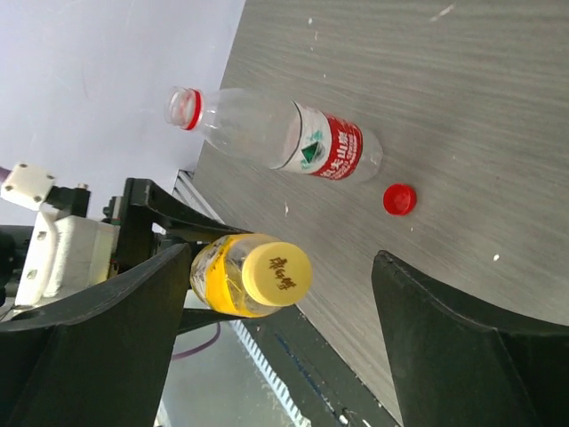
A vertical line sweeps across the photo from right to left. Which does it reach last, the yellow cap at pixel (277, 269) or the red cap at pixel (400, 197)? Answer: The yellow cap.
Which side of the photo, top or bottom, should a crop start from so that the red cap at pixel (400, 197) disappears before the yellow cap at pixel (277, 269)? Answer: Top.
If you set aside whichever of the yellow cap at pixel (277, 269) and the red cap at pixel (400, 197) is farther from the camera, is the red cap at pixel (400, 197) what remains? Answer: No.
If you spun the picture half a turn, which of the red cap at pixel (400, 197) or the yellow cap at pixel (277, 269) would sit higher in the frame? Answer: The yellow cap.
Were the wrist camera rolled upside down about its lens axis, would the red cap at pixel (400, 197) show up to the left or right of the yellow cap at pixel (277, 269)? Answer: Left.
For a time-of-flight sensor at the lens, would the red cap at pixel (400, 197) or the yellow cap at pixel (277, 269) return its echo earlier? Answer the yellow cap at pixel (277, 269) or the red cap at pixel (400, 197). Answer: The yellow cap.
